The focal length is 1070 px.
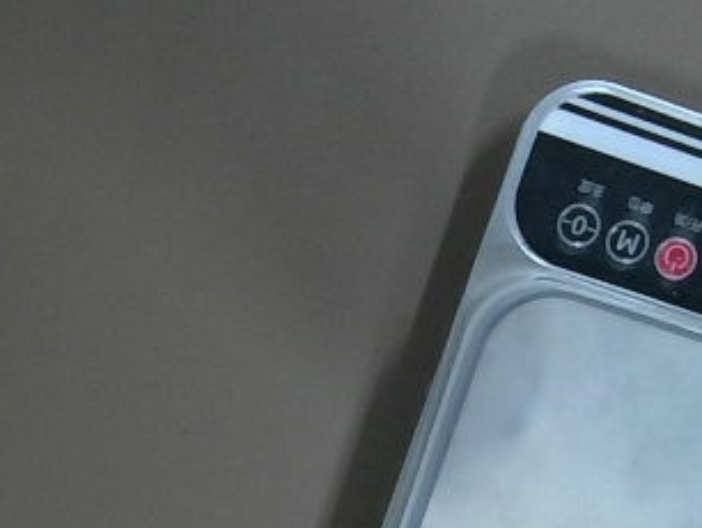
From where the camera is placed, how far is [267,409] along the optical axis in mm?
316

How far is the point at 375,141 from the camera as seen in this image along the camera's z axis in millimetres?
310

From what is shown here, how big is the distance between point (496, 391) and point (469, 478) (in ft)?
0.082

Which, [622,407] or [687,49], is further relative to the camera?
[687,49]

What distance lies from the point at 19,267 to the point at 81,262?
0.057ft

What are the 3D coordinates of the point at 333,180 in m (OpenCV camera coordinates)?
(-0.005, -0.024, 0.310)

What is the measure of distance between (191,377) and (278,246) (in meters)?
0.046

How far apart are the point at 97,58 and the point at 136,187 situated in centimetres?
3.6

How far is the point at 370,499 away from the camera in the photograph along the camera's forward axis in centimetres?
32.0

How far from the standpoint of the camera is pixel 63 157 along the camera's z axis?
30.7cm

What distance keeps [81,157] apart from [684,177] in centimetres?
16.8

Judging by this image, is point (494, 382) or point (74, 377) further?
point (74, 377)

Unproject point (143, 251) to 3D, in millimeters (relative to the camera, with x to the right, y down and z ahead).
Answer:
(-59, -3, 311)

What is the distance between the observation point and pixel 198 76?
1.006ft

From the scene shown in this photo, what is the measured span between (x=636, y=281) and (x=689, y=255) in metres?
0.016

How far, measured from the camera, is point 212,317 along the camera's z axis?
31.3 centimetres

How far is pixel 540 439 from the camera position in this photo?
0.922 ft

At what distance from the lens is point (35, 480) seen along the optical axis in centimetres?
31.6

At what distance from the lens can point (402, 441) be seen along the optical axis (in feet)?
1.044

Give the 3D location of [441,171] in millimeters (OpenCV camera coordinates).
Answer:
(26, -27, 311)

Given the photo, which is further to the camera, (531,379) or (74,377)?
(74,377)
